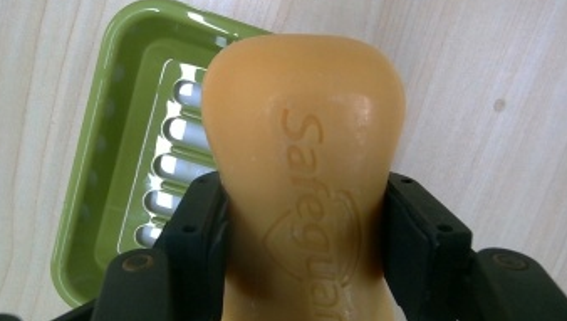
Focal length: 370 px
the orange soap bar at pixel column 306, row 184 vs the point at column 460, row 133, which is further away the point at column 460, row 133
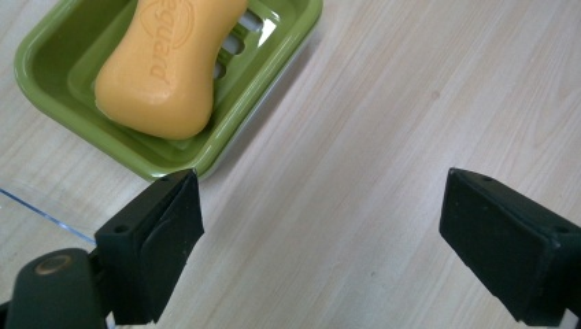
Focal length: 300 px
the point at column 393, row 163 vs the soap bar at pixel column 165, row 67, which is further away the point at column 393, row 163
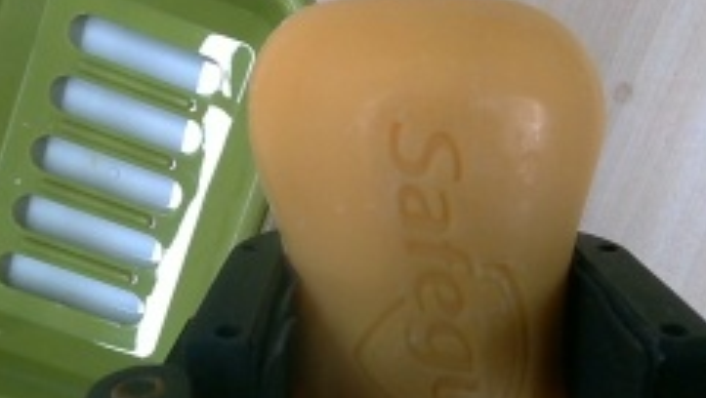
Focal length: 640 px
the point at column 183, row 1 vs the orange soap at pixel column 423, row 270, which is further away the point at column 183, row 1
